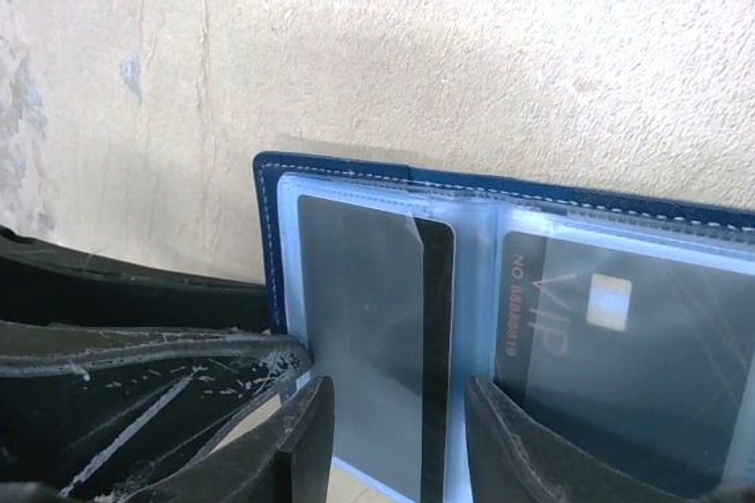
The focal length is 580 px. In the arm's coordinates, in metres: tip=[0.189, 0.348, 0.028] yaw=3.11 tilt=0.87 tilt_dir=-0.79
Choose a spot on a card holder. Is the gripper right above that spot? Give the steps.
Card holder: pixel (462, 201)
Going straight down, the gripper lands at: (418, 376)
Error right in the image ≈ 0.012 m
Error up in the image ≈ 0.047 m
Image right, in the arm's axes = (cos(yaw), sin(yaw)) = (cos(3.11), sin(3.11)) = (-1.000, 0.032)
Image up, in the arm's axes = (-sin(yaw), cos(yaw)) = (-0.032, -1.000)
Move = error right × image right + error up × image up = 0.012 × (-1.000, 0.032) + 0.047 × (-0.032, -1.000) = (-0.014, -0.047) m
New position = tip + move = (0.189, 0.348) + (-0.014, -0.047) = (0.175, 0.301) m
Length of the move = √((-0.014)² + (-0.047)²) = 0.049 m
Lined up (within 0.02 m)? 0.049 ≥ 0.02, so no
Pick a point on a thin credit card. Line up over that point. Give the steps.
Thin credit card: pixel (630, 327)
Going straight down, the gripper lands at: (418, 376)
Error right in the image ≈ 0.053 m
Error up in the image ≈ 0.025 m
Image right, in the arm's axes = (cos(yaw), sin(yaw)) = (cos(3.11), sin(3.11)) = (-1.000, 0.032)
Image up, in the arm's axes = (-sin(yaw), cos(yaw)) = (-0.032, -1.000)
Move = error right × image right + error up × image up = 0.053 × (-1.000, 0.032) + 0.025 × (-0.032, -1.000) = (-0.054, -0.023) m
New position = tip + move = (0.189, 0.348) + (-0.054, -0.023) = (0.135, 0.325) m
Length of the move = √((-0.054)² + (-0.023)²) = 0.059 m
Lined up before moving (within 0.02 m)? 0.059 ≥ 0.02, so no
